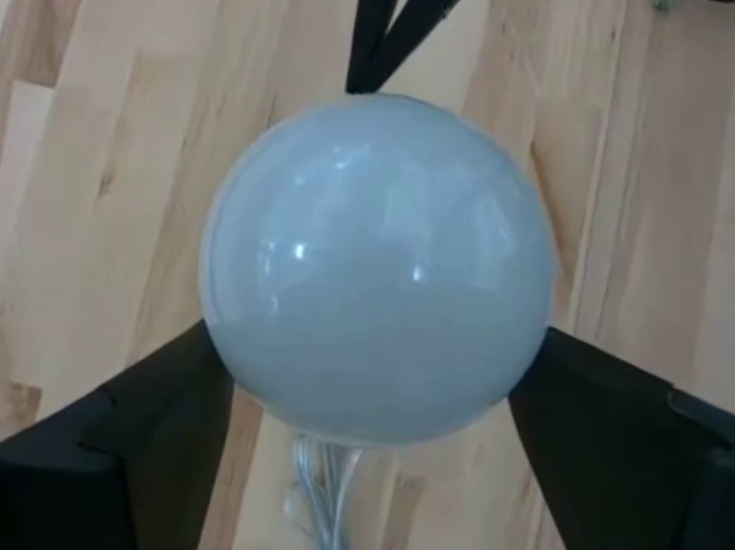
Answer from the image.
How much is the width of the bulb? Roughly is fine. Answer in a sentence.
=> The width across the bulb works out to 6 centimetres.
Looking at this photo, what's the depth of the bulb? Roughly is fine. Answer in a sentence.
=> The bulb sits 8 centimetres from the camera.
